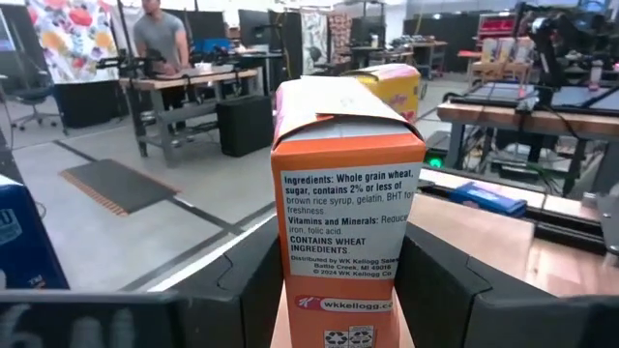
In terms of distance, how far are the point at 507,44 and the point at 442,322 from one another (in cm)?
196.5

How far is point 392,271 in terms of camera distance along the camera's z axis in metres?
0.089

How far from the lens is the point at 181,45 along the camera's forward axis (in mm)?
3166

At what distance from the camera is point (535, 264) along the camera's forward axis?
436 millimetres

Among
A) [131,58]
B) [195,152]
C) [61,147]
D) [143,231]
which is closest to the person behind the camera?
[143,231]

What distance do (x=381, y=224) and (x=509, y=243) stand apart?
0.212 metres

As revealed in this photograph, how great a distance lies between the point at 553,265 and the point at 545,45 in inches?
50.01

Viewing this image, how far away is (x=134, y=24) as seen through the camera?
306.8 cm

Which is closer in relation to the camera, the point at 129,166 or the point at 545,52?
the point at 545,52

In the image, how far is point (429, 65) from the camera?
19.228 ft

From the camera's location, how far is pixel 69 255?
6.134 feet

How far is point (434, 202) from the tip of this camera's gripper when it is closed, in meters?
0.224

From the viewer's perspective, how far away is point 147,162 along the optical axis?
10.823ft

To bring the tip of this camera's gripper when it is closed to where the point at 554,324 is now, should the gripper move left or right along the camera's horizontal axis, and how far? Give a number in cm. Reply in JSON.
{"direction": "right", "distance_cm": 2.3}

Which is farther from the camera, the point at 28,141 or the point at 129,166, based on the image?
the point at 28,141

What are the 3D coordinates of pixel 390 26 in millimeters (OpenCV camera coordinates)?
(1470, -2805, 5818)

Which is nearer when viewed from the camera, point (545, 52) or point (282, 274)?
point (282, 274)

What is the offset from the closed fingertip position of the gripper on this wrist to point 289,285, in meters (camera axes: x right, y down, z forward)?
(-0.017, 0.013, -0.016)

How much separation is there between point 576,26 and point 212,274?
1815mm

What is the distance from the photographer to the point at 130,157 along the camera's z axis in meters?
3.464

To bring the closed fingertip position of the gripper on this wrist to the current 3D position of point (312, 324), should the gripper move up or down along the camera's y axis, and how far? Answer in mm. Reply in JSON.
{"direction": "down", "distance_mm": 28}

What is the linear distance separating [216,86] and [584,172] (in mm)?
3334

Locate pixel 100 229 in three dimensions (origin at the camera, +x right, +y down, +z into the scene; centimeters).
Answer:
(-145.5, 36.4, 213.6)

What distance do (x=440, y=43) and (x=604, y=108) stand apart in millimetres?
5328

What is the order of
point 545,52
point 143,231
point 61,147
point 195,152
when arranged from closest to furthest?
point 545,52 < point 143,231 < point 195,152 < point 61,147

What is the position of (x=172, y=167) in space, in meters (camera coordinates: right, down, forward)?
(-1.409, -0.092, 3.170)

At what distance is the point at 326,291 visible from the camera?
93 millimetres
